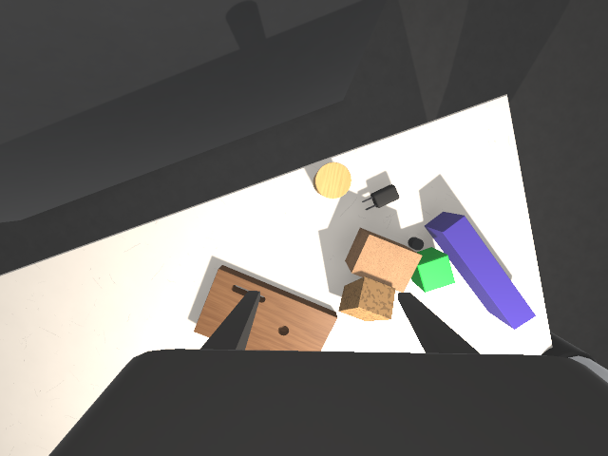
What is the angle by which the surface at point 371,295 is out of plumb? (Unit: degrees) 54
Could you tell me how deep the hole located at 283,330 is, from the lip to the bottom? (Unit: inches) 0.4
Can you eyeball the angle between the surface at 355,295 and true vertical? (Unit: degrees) 1
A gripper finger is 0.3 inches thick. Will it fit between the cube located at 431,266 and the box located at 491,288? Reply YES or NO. YES
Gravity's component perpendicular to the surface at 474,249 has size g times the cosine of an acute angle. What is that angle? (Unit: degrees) 0
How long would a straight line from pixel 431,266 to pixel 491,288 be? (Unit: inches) 3.5
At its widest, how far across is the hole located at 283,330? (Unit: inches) 0.7
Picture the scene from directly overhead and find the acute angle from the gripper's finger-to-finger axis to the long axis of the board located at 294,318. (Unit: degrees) 24
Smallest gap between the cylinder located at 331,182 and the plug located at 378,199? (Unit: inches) 1.5
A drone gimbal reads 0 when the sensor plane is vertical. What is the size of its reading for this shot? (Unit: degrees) 80
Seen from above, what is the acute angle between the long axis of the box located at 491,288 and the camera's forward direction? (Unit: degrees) 42
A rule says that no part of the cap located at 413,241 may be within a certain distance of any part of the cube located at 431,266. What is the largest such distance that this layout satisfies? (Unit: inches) 0.3
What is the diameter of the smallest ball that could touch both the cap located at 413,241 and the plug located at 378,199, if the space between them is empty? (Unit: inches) 2.7
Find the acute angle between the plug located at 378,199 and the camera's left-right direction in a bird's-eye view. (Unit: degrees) 26
